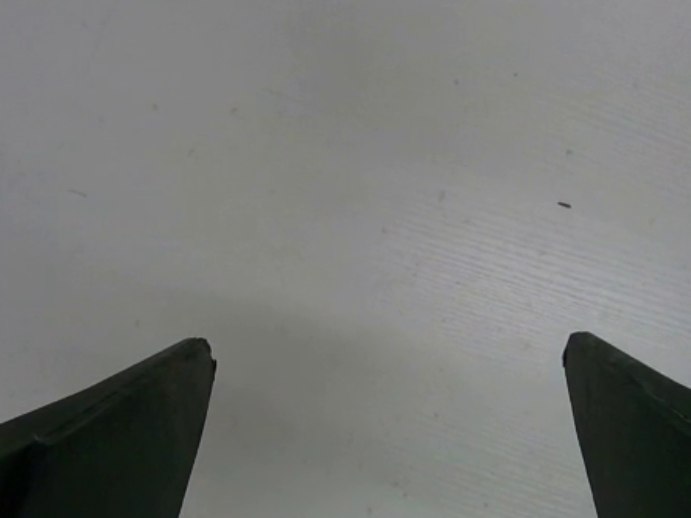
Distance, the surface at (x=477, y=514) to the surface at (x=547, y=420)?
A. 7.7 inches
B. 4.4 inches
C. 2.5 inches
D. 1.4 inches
C
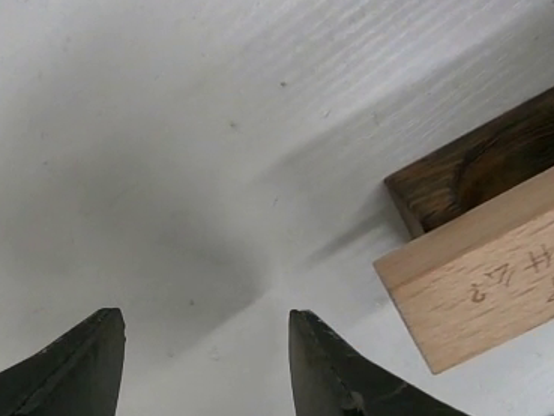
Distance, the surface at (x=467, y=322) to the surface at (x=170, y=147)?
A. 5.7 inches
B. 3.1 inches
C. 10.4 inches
B
